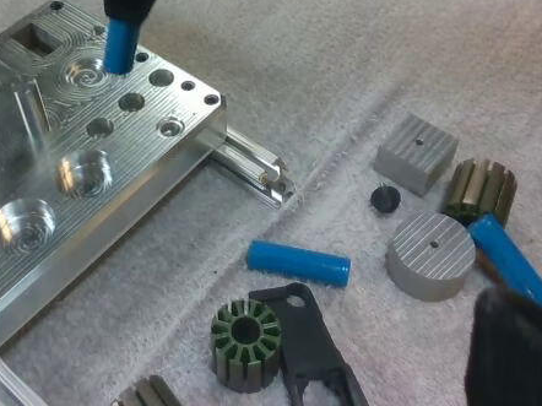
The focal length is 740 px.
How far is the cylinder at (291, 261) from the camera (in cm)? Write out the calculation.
True size ≈ 6.2 cm
Edges: (248, 253), (348, 273)
Size in the image = √((348 - 248)² + (273 - 253)²) = 102 px
Depth = focal length · true size / size in the image = 740 · 6.2 / 102 = 45.0 cm
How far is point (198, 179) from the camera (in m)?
0.527
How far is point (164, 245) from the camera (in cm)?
49.3
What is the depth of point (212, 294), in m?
0.468
